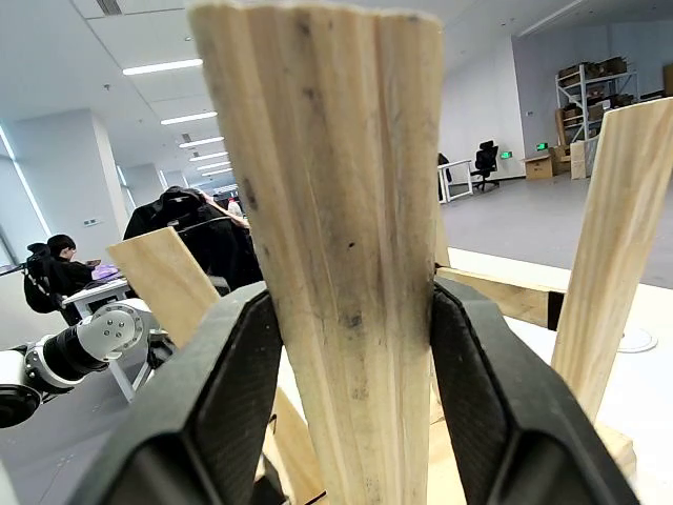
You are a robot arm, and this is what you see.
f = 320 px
Does the spot at pixel <354, 106> lie beyond 14 cm of the camera? Yes or no? Answer: no
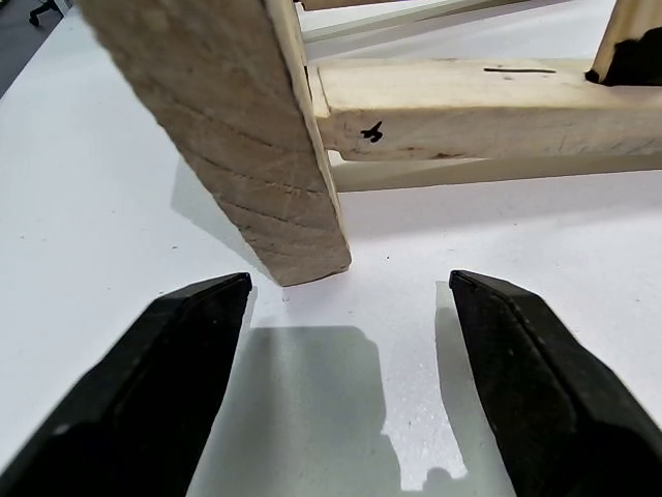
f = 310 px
Does the spot at pixel <372, 72> lie beyond 8 cm of the camera? Yes or no? Answer: yes
